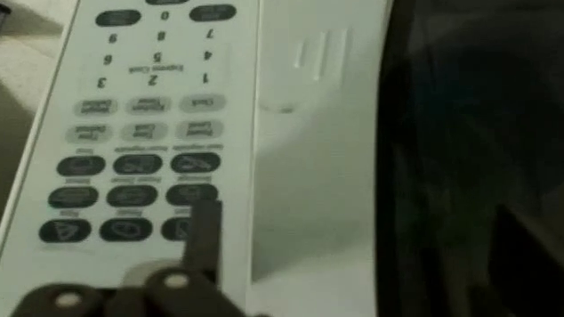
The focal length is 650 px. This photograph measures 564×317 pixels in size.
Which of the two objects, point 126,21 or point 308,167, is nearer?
point 308,167

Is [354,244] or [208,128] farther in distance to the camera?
[208,128]

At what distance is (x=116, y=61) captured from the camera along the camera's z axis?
23.6cm

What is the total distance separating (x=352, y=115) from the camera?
0.195 meters

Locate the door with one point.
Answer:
(552, 84)

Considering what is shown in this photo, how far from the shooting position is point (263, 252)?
7.03 inches

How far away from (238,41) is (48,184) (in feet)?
0.278

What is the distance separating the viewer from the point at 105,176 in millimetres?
202

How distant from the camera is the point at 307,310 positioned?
0.167 m

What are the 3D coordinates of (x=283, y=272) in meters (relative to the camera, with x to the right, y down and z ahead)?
(0.000, 0.030, 0.174)

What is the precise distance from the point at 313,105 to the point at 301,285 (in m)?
0.057

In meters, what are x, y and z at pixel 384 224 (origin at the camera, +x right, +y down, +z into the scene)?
(0.027, 0.018, 0.179)

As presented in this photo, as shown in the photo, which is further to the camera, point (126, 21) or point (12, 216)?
point (126, 21)

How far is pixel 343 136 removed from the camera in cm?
19.1

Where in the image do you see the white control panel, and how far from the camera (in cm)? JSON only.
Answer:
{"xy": [161, 93], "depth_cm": 22.3}

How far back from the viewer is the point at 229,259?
181 mm

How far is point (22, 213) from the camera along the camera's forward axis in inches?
7.69

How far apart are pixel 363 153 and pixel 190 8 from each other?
10.4 centimetres
